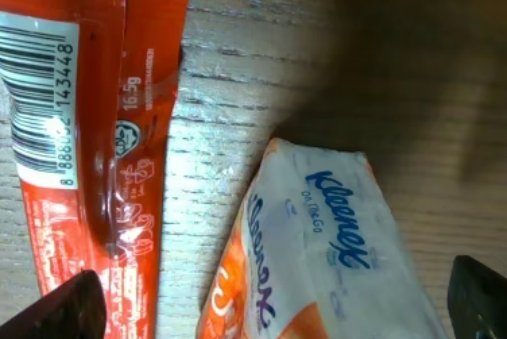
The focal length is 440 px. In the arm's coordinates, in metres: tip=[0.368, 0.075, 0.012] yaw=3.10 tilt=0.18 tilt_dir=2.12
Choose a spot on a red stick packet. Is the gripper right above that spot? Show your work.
Red stick packet: at (85, 34)
Where the gripper would land: (256, 225)
Gap right in the image ≈ -0.028 m
Gap up in the image ≈ 0.057 m
Image right, in the arm's axes = (cos(yaw), sin(yaw)) = (cos(3.10), sin(3.10)) = (-0.999, 0.042)
Image up, in the arm's axes = (-sin(yaw), cos(yaw)) = (-0.042, -0.999)
Move = gap right · image right + gap up · image up = -0.028 · (-0.999, 0.042) + 0.057 · (-0.042, -0.999) = (0.026, -0.058) m
New position = tip + move = (0.368, 0.075) + (0.026, -0.058) = (0.394, 0.017) m
Distance to move = √(0.026² + (-0.058)²) = 0.064 m
Lined up (within 0.02 m)? 0.064 ≥ 0.02, so no
